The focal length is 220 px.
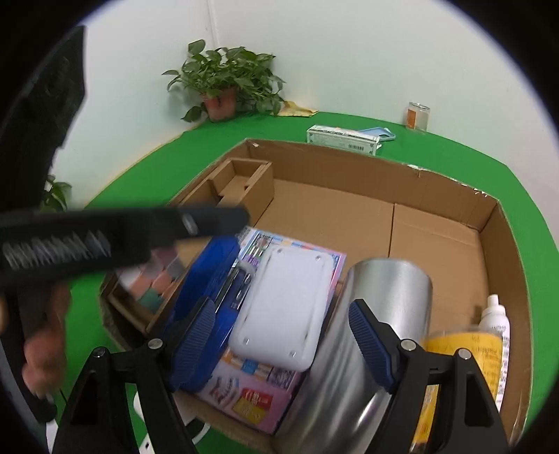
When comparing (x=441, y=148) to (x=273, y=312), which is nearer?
(x=273, y=312)

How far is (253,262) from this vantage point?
0.218m

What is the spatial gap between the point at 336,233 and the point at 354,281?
14.4cm

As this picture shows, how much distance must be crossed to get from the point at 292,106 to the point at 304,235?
744mm

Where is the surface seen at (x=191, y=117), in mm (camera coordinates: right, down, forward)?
(-389, -531, 769)

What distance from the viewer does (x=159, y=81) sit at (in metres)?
0.554

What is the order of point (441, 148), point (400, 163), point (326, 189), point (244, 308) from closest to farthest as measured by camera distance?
point (244, 308), point (400, 163), point (326, 189), point (441, 148)

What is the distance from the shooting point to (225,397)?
0.465 ft

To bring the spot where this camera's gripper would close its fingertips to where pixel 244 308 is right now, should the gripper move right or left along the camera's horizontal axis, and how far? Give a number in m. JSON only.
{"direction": "left", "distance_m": 0.033}

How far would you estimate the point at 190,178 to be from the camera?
0.458 meters

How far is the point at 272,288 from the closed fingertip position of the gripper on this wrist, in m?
0.057

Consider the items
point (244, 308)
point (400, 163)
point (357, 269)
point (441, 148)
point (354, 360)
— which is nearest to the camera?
point (354, 360)

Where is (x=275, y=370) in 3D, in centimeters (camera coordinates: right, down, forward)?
(-0.4, 10.8, 15.5)

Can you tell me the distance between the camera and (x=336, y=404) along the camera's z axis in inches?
3.54

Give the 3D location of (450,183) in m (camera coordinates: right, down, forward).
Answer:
(0.261, -0.086, 0.247)

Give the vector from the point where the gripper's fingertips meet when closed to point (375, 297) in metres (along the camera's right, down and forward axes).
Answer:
(0.061, 0.001, -0.001)

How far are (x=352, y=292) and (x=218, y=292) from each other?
0.109 metres

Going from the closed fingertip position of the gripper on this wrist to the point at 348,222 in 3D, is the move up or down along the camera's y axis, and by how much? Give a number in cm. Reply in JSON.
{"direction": "up", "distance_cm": 6.1}

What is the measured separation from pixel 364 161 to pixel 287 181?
5.64 inches

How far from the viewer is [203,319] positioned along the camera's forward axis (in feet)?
0.306

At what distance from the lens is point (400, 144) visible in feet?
1.652

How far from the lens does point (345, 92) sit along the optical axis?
0.667 metres

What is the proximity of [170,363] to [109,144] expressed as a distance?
79.3cm

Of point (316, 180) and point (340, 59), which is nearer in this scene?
point (316, 180)

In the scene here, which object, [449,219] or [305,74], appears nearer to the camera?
[449,219]

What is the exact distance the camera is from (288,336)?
0.155 meters

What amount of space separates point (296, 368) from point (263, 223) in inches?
8.41
